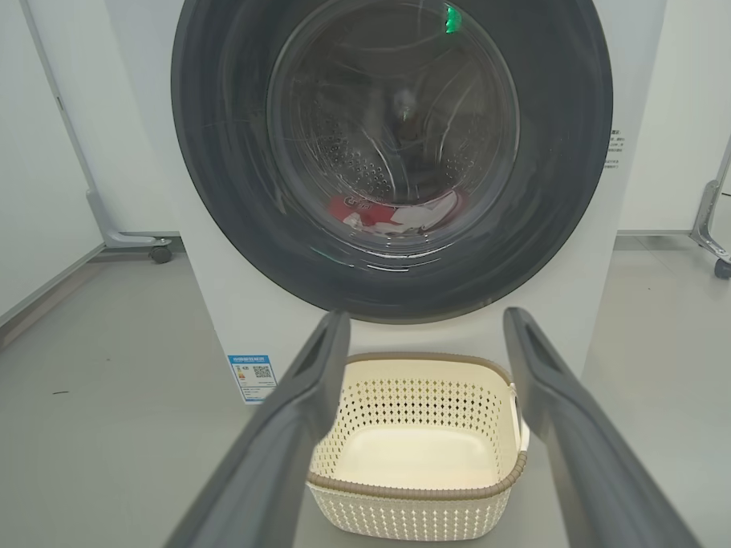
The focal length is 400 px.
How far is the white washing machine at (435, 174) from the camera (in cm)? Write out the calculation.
Physical size ~ 51.3 cm
Endpoints: (164, 174), (628, 174)
Size in the image = 628 - 164 = 464 px
Distance from the camera = focal length * physical size / size in the image = 400 * 51.3 / 464 = 44.2 cm
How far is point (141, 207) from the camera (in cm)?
106.0
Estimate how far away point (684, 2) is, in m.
0.803
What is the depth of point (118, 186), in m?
1.029
